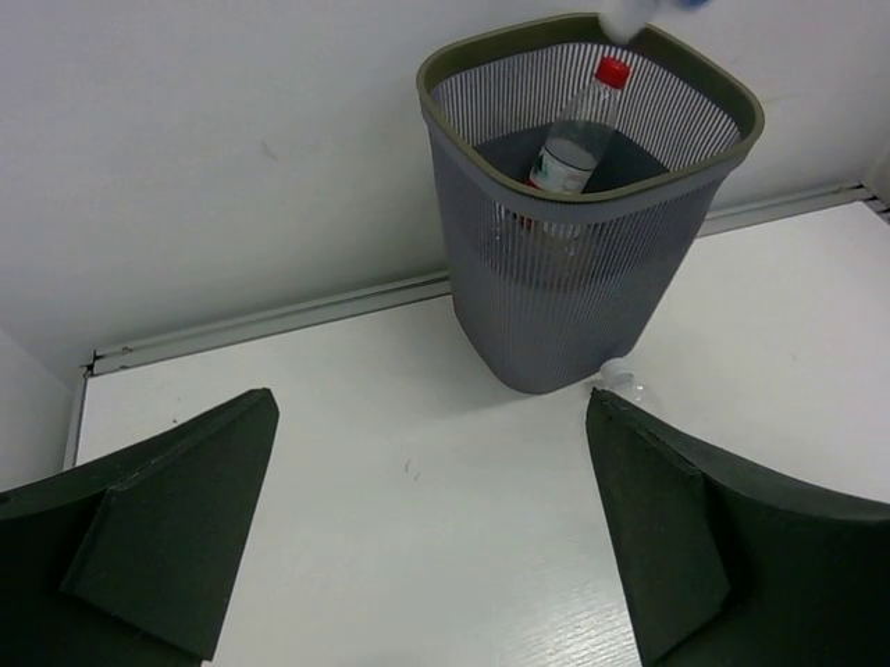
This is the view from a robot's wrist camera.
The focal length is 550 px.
Q: lateral offset of the bin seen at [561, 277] from the end effector's fingertips.
A) left 100 mm
B) right 100 mm
B

Along the approach direction, how far must the gripper still advance to reach the bin?
A) 242 mm
B) 136 mm
C) 433 mm
A

